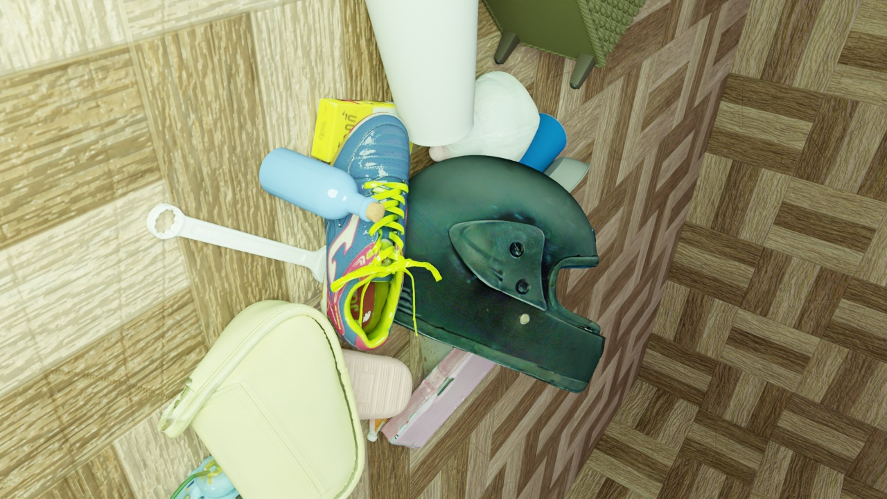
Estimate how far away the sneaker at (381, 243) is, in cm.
64.6
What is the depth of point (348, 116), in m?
0.688
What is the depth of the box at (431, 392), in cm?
98.5
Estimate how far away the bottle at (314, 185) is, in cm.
59.3
